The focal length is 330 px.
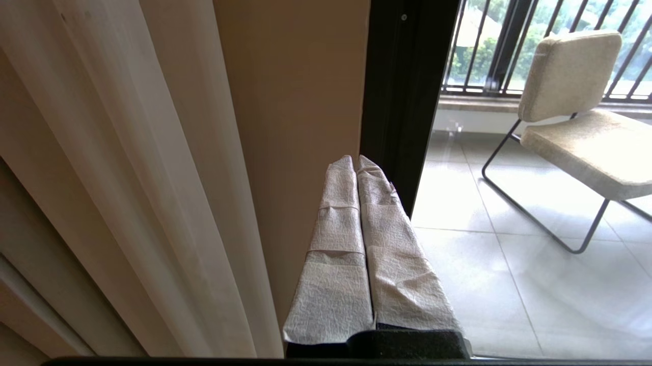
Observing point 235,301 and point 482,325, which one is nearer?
point 235,301

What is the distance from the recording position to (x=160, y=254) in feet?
1.213

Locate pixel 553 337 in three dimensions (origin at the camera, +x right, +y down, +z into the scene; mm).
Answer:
(848, 539, 1225)

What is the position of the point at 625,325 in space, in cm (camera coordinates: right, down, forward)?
(114.3, 50.6, 125.8)

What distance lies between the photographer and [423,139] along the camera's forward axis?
541 mm

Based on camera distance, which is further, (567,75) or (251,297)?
(567,75)

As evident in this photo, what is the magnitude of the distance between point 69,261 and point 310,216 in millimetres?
298

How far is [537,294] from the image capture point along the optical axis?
1.361 m

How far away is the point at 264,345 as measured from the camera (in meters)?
0.614

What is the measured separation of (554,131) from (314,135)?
164.2 cm

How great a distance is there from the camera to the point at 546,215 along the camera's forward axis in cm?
167.2

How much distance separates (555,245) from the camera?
1539 millimetres

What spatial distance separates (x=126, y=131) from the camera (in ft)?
0.885

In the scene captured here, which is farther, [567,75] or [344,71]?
[567,75]

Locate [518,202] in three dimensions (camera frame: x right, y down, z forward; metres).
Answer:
(1.019, 0.055, 1.740)

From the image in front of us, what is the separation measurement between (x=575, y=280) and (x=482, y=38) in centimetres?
128.3

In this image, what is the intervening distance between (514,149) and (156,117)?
2.116 m

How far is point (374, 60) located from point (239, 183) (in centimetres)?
22.4

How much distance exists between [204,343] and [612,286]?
1.644 metres

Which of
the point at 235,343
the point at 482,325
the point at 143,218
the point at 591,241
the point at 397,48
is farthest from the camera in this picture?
the point at 591,241

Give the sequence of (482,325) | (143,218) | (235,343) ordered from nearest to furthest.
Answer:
(143,218) → (235,343) → (482,325)

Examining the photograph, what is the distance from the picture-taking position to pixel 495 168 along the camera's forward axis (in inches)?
76.16

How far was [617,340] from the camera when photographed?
121.8 cm
